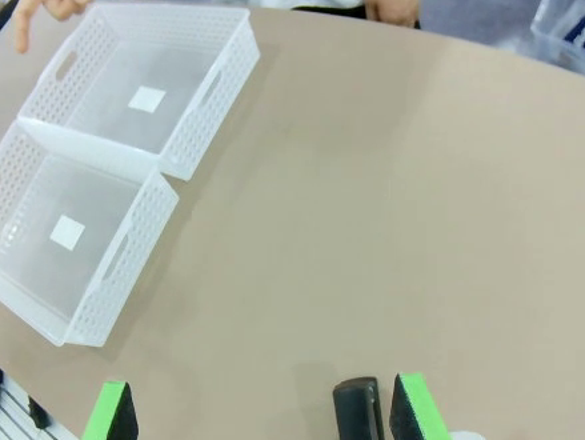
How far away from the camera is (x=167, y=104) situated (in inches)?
24.01

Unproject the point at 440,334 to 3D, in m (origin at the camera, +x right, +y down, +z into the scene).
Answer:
(0.132, 0.099, 0.408)

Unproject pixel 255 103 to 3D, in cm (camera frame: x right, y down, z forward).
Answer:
(-4.3, -14.0, 56.8)

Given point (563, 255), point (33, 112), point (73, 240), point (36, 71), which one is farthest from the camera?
point (36, 71)

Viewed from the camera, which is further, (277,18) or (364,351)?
(277,18)

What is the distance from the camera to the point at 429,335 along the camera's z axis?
41.1 centimetres

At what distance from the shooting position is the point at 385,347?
0.418 metres

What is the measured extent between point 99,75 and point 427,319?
1.895 ft

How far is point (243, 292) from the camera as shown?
1.565 feet

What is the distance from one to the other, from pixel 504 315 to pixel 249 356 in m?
0.240

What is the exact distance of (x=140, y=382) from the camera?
1.534 feet

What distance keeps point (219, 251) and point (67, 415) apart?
25.7 cm

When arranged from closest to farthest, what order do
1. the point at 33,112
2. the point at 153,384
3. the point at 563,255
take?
the point at 563,255 < the point at 153,384 < the point at 33,112

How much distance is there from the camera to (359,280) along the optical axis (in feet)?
1.473

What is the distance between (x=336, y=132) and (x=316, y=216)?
10.0cm

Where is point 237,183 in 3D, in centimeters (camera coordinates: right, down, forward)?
(-6.0, -4.1, 53.1)

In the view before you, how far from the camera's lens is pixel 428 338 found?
410 millimetres

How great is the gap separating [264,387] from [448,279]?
0.645 feet

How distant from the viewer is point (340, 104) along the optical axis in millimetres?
534

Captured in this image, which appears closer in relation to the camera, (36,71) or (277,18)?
(277,18)

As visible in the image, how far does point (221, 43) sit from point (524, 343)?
0.497 meters

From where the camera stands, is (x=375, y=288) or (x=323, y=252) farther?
(x=323, y=252)

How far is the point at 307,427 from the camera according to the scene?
0.407m
